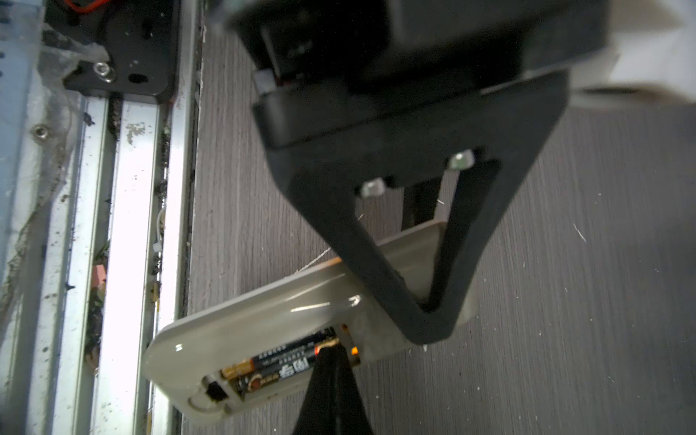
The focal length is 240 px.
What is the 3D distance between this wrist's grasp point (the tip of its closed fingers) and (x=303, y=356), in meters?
0.010

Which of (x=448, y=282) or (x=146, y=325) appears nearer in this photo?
(x=448, y=282)

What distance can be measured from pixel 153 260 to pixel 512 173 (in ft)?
0.646

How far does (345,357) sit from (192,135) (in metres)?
0.178

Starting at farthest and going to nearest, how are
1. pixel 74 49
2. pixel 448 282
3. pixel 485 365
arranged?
pixel 485 365, pixel 74 49, pixel 448 282

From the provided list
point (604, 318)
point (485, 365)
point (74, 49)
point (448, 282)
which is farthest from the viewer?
point (604, 318)

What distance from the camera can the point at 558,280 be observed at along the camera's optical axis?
0.246 metres

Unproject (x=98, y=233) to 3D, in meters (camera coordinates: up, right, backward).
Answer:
(-0.008, -0.150, -0.156)

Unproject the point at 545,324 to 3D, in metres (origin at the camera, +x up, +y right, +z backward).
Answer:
(-0.095, 0.206, -0.235)

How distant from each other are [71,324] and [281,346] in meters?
0.153

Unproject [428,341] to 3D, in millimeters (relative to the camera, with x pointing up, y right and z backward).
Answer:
(-40, 33, -85)

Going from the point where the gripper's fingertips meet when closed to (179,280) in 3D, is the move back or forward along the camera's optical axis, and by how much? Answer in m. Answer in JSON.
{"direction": "forward", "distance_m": 0.071}

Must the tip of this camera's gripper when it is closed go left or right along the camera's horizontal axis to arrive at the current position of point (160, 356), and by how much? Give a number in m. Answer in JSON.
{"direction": "left", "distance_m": 0.058}

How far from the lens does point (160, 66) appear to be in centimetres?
16.8

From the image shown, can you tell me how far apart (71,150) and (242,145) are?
0.103 meters

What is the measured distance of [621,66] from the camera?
0.082 metres

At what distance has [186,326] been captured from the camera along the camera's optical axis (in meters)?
0.085

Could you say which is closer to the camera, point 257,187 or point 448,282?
point 448,282

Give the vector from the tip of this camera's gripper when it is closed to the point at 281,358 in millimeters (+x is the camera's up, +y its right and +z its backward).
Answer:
(0, -19, 0)

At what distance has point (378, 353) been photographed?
95 millimetres

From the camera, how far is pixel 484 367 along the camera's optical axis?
21.3 centimetres

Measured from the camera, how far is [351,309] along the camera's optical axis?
87mm

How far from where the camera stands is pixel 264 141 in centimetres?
5.1

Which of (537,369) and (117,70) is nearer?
(117,70)

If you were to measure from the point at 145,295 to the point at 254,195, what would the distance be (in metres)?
0.092

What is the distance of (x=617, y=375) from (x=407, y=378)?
24.3 centimetres

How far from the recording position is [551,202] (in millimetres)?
255
